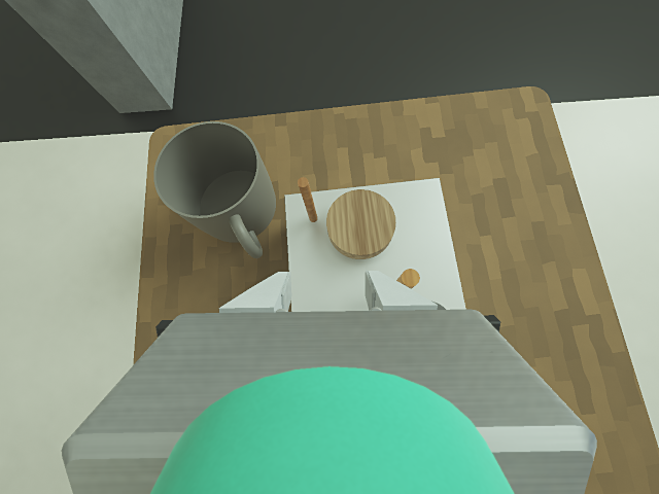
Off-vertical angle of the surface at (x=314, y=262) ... 90 degrees
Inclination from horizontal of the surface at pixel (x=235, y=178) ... 0 degrees
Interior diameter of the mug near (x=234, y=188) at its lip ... 3 inches
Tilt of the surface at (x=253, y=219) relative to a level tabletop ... 88 degrees
